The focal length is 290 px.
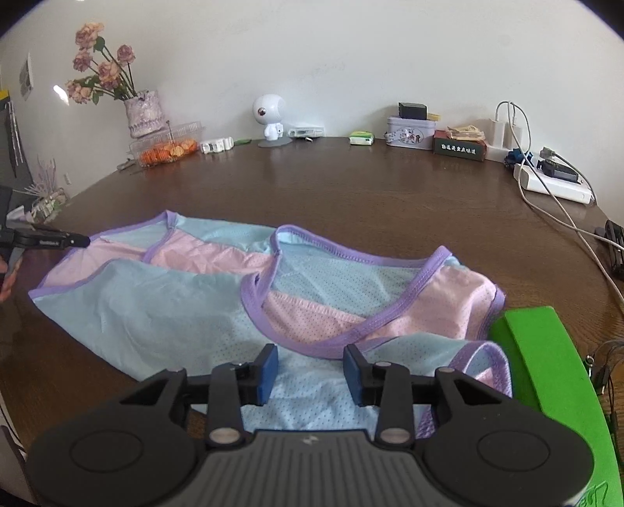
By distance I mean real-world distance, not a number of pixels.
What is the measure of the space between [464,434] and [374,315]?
0.480 ft

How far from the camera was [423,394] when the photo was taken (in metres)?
0.086

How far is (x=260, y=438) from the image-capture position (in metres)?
0.053

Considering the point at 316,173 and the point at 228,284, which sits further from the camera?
the point at 316,173

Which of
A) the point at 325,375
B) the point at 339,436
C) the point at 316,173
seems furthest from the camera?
the point at 316,173

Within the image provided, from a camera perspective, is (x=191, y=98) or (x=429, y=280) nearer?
(x=429, y=280)

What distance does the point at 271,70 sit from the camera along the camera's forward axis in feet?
1.967

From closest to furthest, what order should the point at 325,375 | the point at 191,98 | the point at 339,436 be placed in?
1. the point at 339,436
2. the point at 325,375
3. the point at 191,98

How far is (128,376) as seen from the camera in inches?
7.04

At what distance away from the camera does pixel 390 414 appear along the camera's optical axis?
64 mm

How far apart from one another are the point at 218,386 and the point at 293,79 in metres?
0.752

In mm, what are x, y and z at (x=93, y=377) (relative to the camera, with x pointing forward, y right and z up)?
(177, -176, -77)

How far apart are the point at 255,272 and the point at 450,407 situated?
7.99 inches

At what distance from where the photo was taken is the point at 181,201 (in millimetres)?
431

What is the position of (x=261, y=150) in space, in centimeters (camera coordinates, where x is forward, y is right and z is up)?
(61.6, -11.4, 30.3)

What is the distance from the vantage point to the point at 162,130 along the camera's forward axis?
0.733 m

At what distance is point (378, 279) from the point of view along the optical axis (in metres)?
0.228

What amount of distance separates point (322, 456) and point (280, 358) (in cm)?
13.1

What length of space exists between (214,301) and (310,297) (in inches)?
3.00

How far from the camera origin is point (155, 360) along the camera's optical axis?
18.5 centimetres

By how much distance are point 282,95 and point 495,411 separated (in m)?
0.787

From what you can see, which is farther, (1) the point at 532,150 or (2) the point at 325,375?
(1) the point at 532,150

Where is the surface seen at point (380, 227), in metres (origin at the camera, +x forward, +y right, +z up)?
(0.296, 0.074, 0.058)
